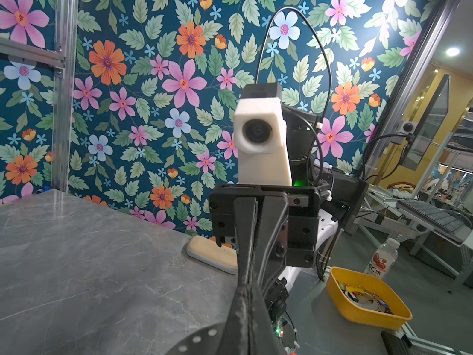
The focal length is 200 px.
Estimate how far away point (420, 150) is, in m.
0.580
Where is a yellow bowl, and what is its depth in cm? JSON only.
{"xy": [357, 315], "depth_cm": 58.3}
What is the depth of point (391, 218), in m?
0.687
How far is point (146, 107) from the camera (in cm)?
67.0
